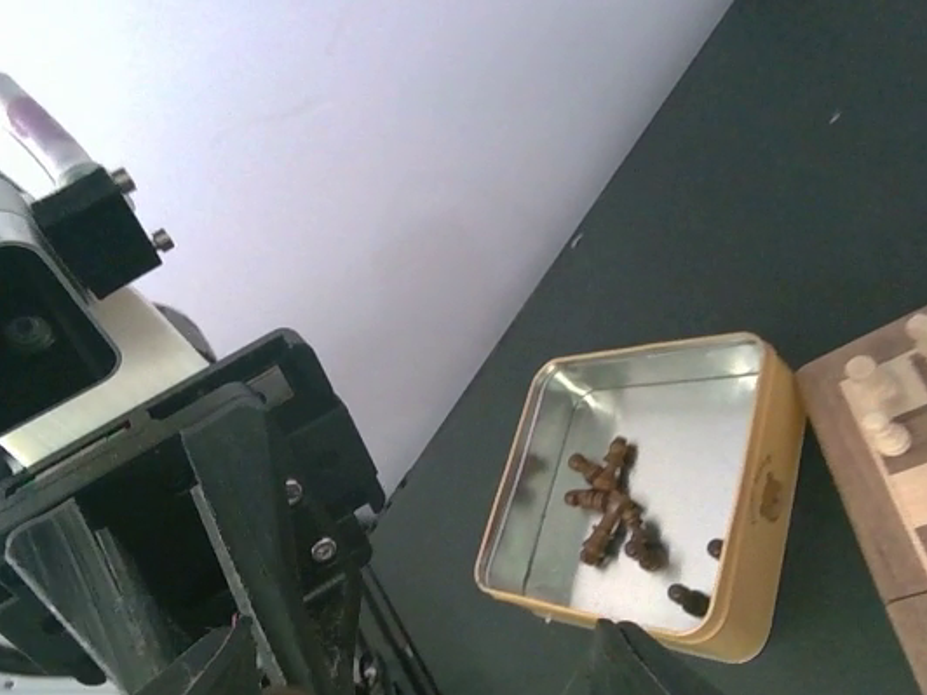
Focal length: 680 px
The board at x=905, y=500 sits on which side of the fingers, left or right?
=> right
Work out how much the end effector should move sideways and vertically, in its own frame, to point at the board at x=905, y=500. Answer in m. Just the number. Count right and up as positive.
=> 0.234, -0.104
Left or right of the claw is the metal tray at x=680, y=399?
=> right
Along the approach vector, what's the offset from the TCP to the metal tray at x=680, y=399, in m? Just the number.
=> 0.370
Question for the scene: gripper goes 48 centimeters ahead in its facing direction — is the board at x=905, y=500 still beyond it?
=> no
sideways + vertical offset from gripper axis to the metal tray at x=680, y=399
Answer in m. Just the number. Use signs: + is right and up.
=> 0.185, -0.125
